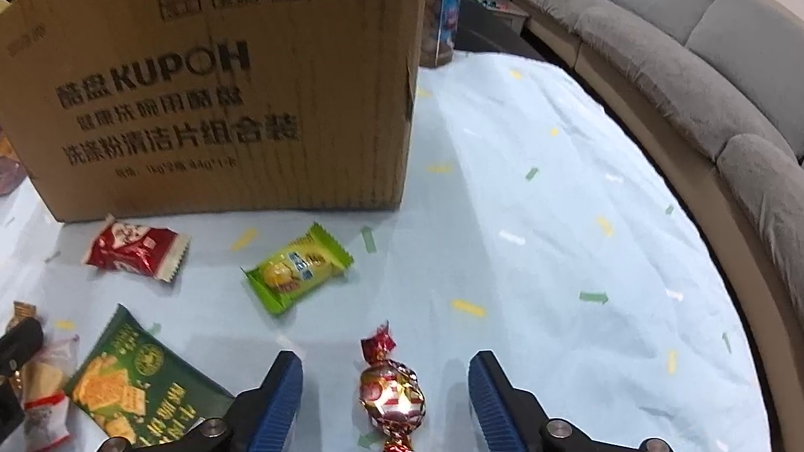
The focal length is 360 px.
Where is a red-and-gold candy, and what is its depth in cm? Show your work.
Location: (391, 395)
Opposite edges: (370, 416), (423, 395)
Apparent size = √((423 - 370)² + (416 - 395)²) = 57 px
Physical size ≈ 1.9 cm
Distance = focal length × physical size / apparent size = 360 × 1.9 / 57 = 12.0 cm
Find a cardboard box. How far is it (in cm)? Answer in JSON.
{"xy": [229, 55], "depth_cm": 10.7}
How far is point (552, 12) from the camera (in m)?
1.006
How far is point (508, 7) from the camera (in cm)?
132.3
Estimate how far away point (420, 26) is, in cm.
11.0
